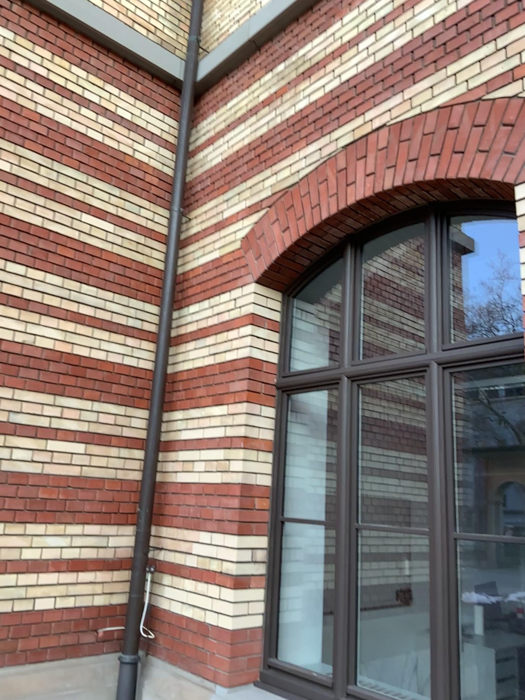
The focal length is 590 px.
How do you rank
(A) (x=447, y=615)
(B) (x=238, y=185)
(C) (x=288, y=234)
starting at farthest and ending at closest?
(B) (x=238, y=185) → (C) (x=288, y=234) → (A) (x=447, y=615)

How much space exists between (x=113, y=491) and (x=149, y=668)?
42.8 inches

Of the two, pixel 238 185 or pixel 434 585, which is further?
pixel 238 185

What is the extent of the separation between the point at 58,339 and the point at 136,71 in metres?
2.19

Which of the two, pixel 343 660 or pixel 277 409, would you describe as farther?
pixel 277 409

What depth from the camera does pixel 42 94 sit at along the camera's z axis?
3.94m

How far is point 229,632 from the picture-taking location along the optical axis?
3.27m

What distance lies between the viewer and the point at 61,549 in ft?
11.9

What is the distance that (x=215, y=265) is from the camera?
4.10 m

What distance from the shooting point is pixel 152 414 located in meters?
4.01

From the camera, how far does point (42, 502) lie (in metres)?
3.58

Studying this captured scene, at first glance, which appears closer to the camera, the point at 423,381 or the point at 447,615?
the point at 447,615

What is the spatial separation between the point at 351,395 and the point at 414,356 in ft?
1.39

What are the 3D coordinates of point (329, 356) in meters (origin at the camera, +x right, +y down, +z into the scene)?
(0.44, 0.04, 3.90)

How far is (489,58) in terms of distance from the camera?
2.70 meters

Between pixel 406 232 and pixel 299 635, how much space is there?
8.47 feet

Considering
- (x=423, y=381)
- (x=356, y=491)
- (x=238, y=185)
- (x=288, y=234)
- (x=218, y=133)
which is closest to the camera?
(x=423, y=381)

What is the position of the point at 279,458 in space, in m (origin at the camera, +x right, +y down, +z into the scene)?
(0.11, 0.68, 3.69)

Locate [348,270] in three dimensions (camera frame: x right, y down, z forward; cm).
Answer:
(51, -47, 346)

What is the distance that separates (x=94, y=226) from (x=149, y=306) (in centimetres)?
67

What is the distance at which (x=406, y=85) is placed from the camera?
3.06 meters

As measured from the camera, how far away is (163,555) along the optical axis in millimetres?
3732

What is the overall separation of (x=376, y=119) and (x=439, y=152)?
537 millimetres
